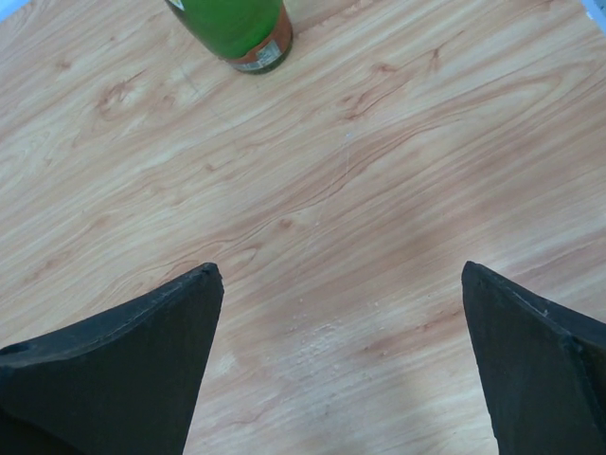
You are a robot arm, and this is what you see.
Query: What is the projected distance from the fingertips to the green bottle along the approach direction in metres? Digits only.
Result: 0.194
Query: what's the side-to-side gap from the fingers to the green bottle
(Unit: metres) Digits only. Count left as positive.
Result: 0.062
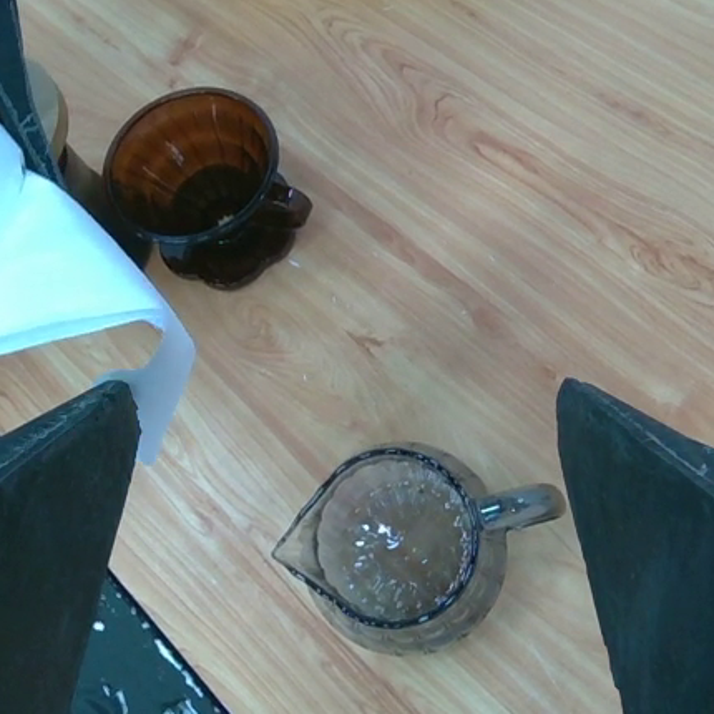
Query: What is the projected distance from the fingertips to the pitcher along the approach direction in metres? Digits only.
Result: 0.041
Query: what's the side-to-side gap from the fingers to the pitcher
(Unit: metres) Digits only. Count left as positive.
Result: -0.025
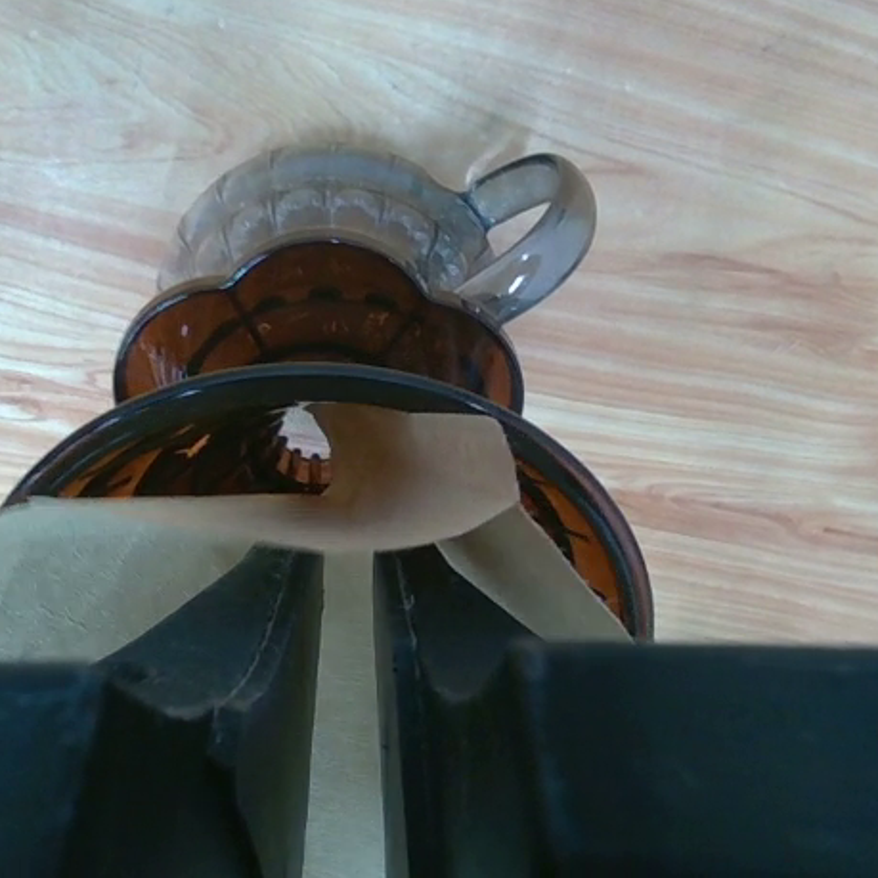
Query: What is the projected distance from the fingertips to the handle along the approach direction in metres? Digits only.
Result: 0.062
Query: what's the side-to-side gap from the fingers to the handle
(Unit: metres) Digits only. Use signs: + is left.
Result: -0.042
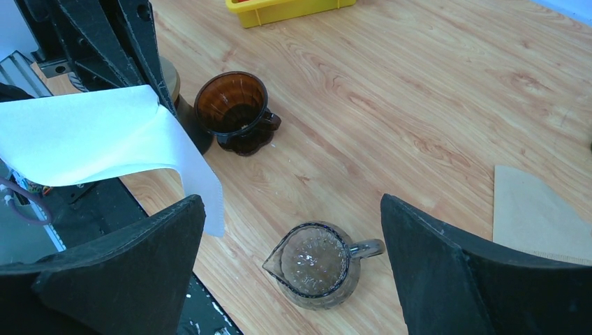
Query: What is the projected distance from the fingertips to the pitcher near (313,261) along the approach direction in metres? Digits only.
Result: 0.043
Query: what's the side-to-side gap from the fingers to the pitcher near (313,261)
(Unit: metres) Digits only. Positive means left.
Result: -0.028
